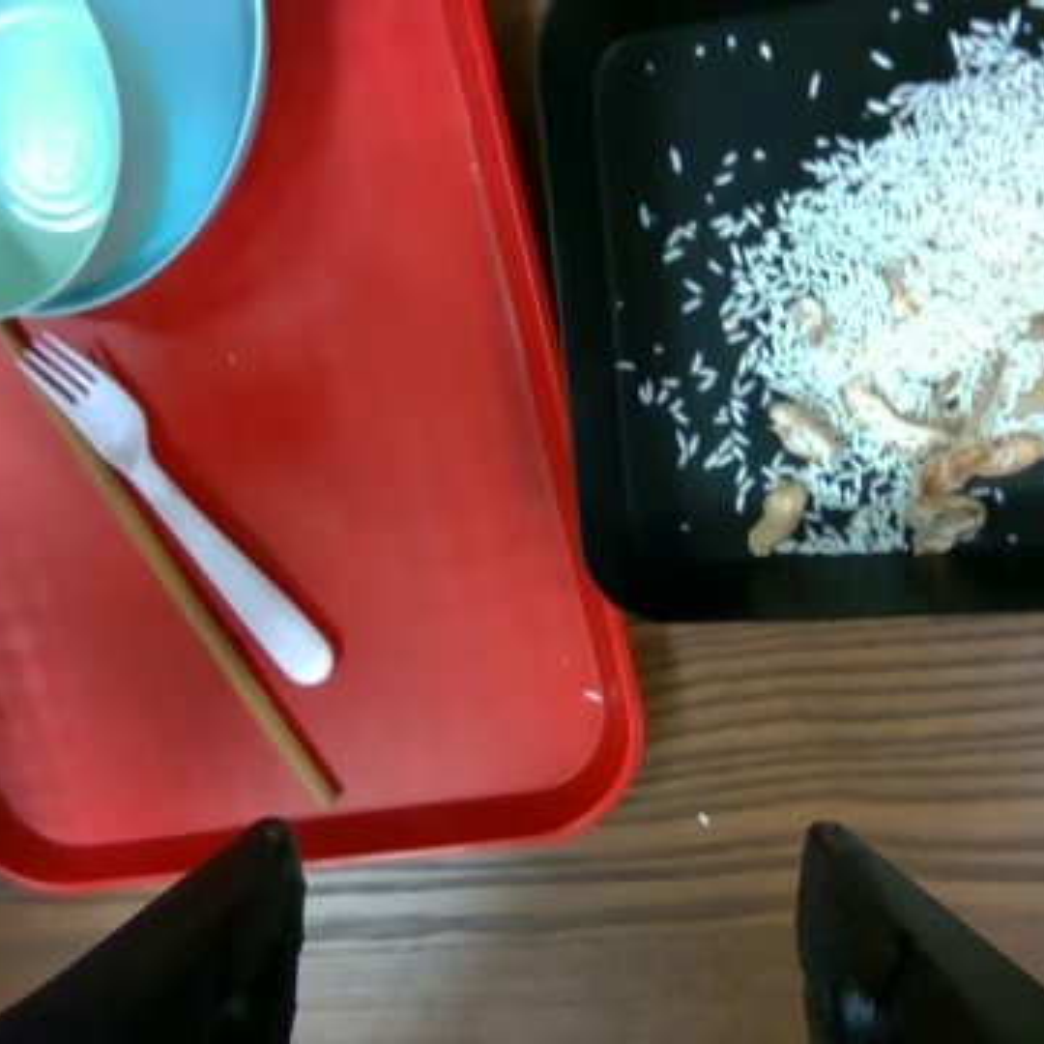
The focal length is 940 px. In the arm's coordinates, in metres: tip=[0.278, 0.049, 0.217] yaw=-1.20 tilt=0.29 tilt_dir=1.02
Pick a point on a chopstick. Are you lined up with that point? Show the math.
Chopstick: at (271, 720)
Spot straight below the gripper: (673, 497)
Gap right in the image ≈ -0.150 m
Gap up in the image ≈ -0.092 m
Image right, in the arm's axes = (cos(yaw), sin(yaw)) = (cos(-1.20), sin(-1.20)) = (0.362, -0.932)
Image up, in the arm's axes = (-sin(yaw), cos(yaw)) = (0.932, 0.362)
Move = gap right · image right + gap up · image up = -0.150 · (0.362, -0.932) + (-0.092) · (0.932, 0.362) = (-0.140, 0.106) m
Target = tip + move = (0.278, 0.049) + (-0.140, 0.106) = (0.138, 0.155) m
Distance to move = √((-0.140)² + 0.106²) = 0.176 m
Lined up (within 0.02 m)? 0.176 ≥ 0.02, so no
